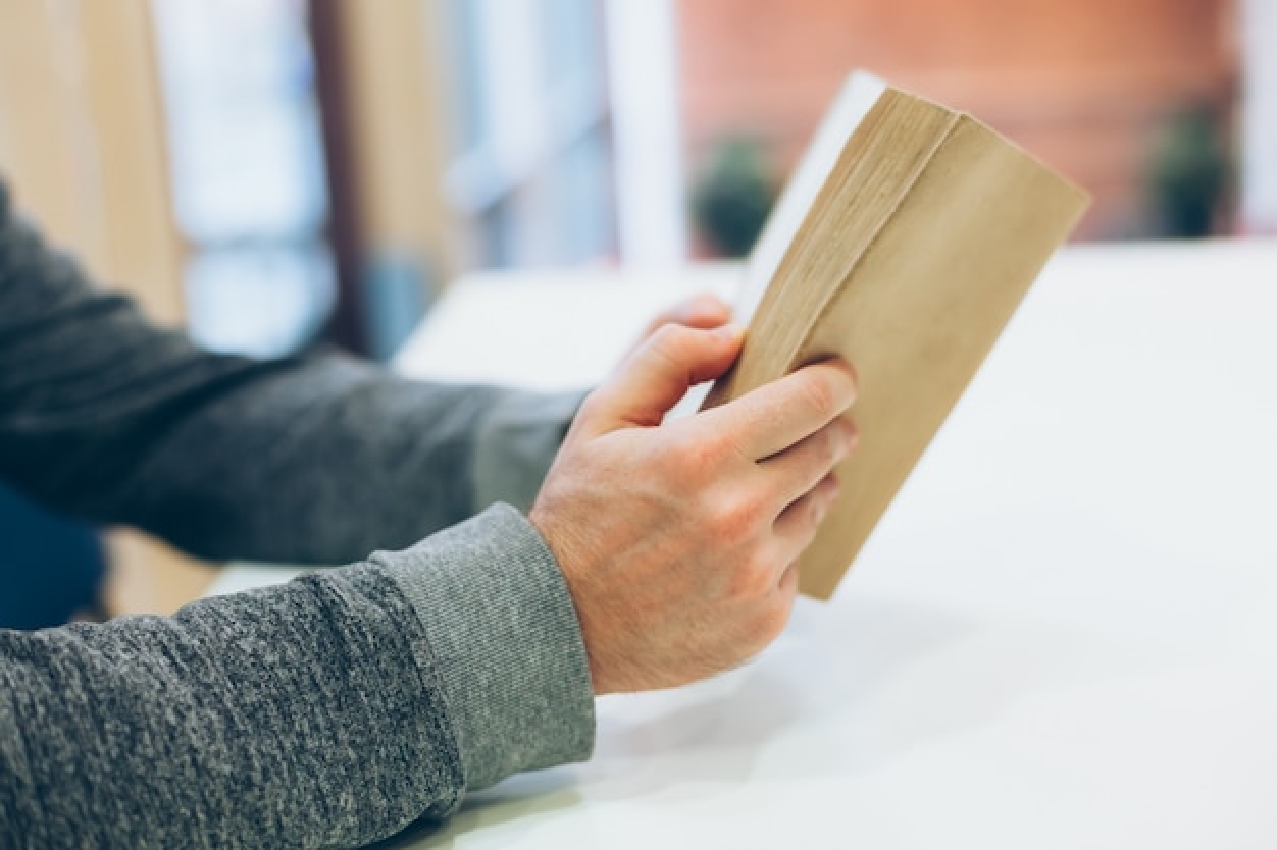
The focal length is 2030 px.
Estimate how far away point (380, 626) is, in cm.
66.1
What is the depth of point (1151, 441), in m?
0.943
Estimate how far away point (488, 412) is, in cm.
92.5
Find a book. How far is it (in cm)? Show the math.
Pixel: (892, 280)
Endpoints: (802, 590), (949, 109)
Apparent size = sqrt((949 - 802)^2 + (590 - 109)^2) = 503 px
True size ≈ 17.4 cm
Distance = focal length * true size / apparent size = 2030 * 17.4 / 503 = 70.2 cm
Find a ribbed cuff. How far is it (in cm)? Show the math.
Pixel: (500, 645)
Endpoints: (460, 524), (541, 767)
Apparent size = sqrt((541 - 460)^2 + (767 - 524)^2) = 256 px
True size ≈ 8.5 cm
Distance = focal length * true size / apparent size = 2030 * 8.5 / 256 = 67.4 cm
